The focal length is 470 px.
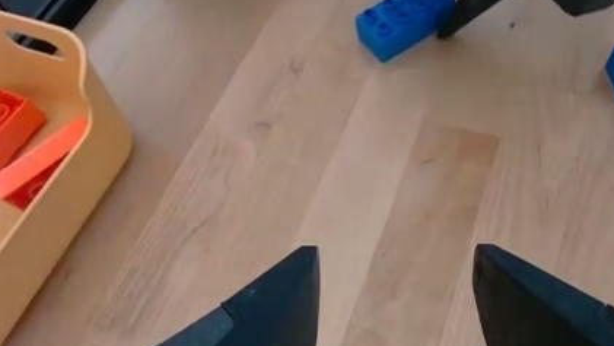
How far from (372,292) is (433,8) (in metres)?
0.19

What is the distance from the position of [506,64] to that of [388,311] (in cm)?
17.7

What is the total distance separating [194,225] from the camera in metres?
0.29

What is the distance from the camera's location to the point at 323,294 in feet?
0.83

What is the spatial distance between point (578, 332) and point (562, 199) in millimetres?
214

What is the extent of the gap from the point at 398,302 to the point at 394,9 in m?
0.19

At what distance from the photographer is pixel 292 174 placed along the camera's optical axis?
294 millimetres

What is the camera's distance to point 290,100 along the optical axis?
32.3 cm

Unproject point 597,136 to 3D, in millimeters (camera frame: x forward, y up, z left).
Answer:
(261, 22, -170)

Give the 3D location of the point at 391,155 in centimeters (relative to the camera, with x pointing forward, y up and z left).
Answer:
(28.6, 1.1, -5.2)

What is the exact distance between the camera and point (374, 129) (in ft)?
0.97

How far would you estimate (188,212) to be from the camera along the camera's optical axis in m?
0.30

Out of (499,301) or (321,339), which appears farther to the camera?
(321,339)

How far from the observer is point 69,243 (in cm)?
29.4

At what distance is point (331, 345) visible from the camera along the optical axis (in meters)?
0.24

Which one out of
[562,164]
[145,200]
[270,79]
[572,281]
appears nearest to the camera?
[572,281]

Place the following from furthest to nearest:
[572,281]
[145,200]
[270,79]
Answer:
[270,79], [145,200], [572,281]

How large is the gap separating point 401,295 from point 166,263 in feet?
0.45

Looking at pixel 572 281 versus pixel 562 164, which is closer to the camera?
pixel 572 281

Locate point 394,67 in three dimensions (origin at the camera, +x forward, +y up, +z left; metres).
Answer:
(0.317, 0.071, -0.060)

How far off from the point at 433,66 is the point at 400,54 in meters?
0.03

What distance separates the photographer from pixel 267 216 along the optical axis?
0.932 feet

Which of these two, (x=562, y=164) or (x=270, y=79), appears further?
(x=270, y=79)
